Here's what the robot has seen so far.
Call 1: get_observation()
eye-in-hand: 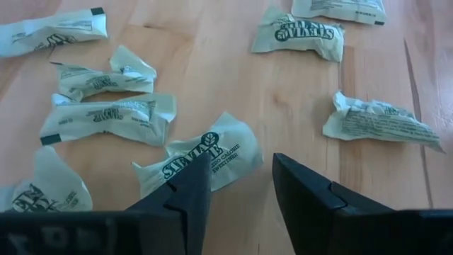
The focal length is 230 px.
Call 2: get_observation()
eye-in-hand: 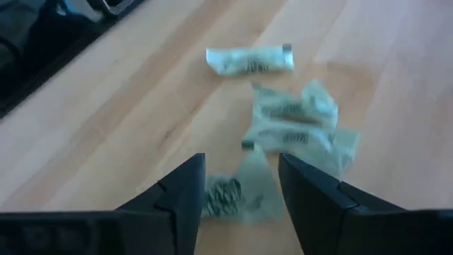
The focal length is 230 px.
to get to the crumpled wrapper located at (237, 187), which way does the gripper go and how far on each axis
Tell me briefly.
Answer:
Estimate: 0.005 meters left, 0.007 meters down and 0.007 meters back.
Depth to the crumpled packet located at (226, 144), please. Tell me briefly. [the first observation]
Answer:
About 0.110 meters.
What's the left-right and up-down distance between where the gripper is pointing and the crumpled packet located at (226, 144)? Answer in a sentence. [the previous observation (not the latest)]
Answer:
That's 0.010 meters left and 0.009 meters up.
